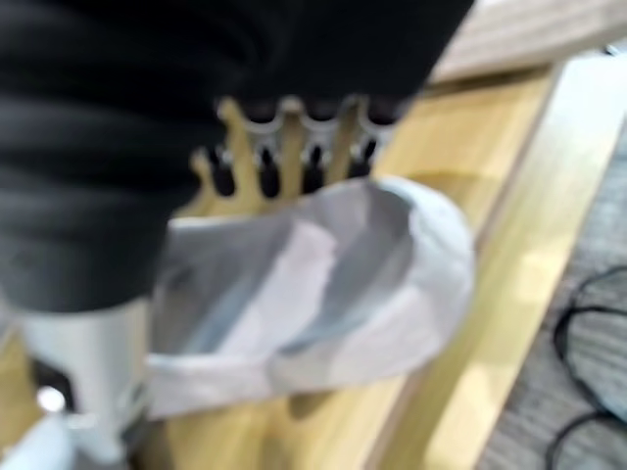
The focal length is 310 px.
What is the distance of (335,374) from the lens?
100 millimetres

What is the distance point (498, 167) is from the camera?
123 millimetres

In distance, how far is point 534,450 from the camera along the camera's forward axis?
286mm

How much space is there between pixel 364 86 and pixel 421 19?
18 mm

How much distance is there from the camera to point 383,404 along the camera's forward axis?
106 mm

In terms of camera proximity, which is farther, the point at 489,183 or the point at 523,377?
the point at 523,377

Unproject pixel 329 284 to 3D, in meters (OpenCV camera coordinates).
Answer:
(0.012, 0.014, 0.119)

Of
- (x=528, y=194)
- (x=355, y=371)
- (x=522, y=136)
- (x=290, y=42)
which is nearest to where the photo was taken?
(x=290, y=42)

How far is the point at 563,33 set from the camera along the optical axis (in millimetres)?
107

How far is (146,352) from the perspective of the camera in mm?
85

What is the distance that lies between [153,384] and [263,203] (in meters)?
0.125

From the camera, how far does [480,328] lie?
10.44 inches

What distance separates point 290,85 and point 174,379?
0.101m

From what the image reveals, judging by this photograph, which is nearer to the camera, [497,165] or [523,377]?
[497,165]

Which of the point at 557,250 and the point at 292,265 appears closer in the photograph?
the point at 292,265

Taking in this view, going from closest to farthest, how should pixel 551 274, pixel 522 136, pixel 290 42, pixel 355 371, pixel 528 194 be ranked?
pixel 290 42, pixel 355 371, pixel 522 136, pixel 551 274, pixel 528 194

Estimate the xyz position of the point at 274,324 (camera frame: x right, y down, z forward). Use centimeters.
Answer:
(-1.0, 3.0, 12.4)

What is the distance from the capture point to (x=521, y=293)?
10.13 inches

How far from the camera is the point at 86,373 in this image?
0.077 metres

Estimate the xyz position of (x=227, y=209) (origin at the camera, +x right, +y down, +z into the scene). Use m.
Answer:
(-0.050, -0.028, 0.216)

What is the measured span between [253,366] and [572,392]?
34.2cm

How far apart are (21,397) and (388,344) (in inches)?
9.99

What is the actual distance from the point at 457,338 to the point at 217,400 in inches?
9.22
